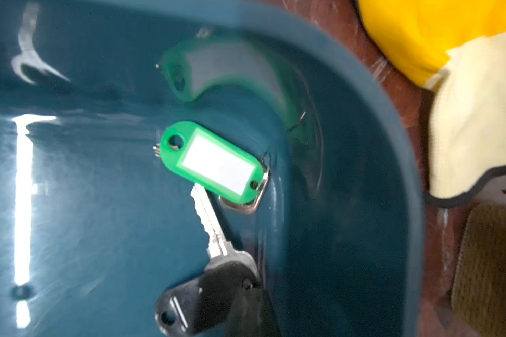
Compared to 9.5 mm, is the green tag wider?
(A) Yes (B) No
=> A
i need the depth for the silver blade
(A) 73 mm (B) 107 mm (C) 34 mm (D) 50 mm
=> B
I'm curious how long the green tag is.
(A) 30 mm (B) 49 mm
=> B
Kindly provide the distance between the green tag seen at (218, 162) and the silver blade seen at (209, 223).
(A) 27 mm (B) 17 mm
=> A
